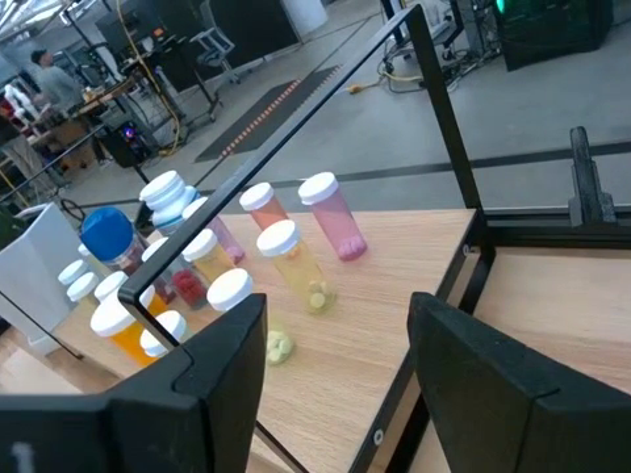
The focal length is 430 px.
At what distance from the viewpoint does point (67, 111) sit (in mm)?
4487

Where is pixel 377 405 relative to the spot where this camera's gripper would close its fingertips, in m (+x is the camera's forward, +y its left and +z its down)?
(0.101, -0.024, 0.065)

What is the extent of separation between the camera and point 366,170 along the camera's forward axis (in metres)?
2.385

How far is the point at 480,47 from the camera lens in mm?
2833

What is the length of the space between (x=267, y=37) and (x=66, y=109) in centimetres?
264.4

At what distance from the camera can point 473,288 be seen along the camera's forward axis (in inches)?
11.14

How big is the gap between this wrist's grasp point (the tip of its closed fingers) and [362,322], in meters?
0.151

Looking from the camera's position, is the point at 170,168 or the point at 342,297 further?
the point at 170,168

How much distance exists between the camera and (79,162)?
534.1 cm

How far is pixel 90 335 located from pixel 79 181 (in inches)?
231.62

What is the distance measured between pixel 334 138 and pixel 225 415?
2980 mm

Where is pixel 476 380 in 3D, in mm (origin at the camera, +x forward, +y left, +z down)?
(74, -28, 25)

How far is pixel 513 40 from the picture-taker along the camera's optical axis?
8.151 feet

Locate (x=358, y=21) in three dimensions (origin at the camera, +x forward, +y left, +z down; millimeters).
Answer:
(5342, -532, -2692)

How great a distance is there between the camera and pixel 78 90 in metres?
4.466

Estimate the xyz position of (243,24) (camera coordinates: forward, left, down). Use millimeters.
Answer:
(5395, 918, -2712)

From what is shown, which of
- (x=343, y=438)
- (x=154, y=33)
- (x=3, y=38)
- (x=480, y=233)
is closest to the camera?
(x=343, y=438)

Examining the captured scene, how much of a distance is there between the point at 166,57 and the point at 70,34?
1020 mm

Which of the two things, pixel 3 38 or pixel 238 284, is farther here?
pixel 3 38

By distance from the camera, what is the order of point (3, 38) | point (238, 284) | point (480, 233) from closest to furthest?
point (238, 284) → point (480, 233) → point (3, 38)

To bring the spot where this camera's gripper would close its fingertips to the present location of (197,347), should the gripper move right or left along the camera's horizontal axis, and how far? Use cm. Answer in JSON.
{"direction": "left", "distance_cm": 2.7}

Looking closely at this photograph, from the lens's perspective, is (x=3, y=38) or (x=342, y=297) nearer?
(x=342, y=297)

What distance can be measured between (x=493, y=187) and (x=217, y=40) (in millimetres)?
4646

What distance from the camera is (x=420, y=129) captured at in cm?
247.0

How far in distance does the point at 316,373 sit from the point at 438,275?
0.305 feet

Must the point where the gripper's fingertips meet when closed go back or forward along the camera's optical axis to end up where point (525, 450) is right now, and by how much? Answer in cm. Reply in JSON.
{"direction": "back", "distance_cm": 4.8}

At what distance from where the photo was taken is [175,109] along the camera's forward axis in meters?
5.212
